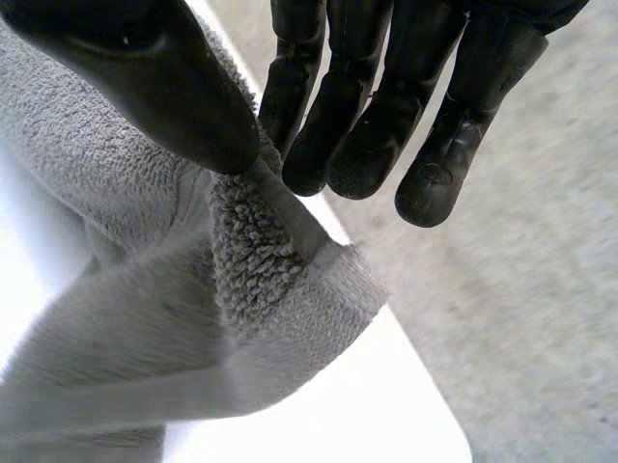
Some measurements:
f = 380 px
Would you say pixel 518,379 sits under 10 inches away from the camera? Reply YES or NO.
NO
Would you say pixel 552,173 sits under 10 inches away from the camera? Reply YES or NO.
NO
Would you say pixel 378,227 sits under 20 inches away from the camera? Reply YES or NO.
NO
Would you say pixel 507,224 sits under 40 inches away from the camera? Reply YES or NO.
YES
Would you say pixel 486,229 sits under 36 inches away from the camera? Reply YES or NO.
YES
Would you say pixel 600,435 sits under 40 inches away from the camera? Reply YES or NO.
YES
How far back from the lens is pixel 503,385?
25 inches
